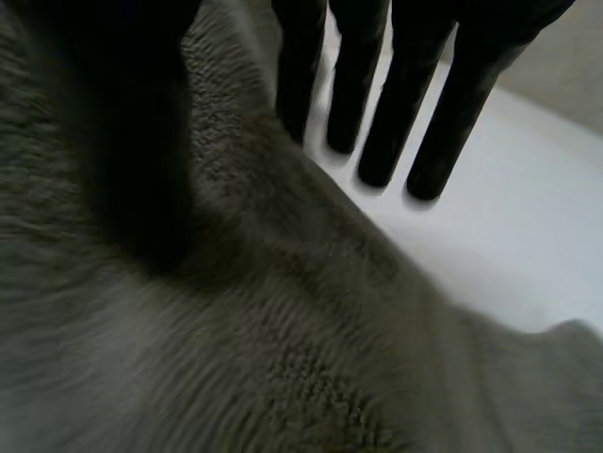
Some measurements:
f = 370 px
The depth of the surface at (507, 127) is 500 millimeters.
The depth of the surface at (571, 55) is 575 millimeters.
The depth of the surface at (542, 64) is 617 millimeters.
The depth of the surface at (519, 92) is 656 millimeters.
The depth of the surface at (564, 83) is 586 millimeters.
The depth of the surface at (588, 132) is 549 millimeters.
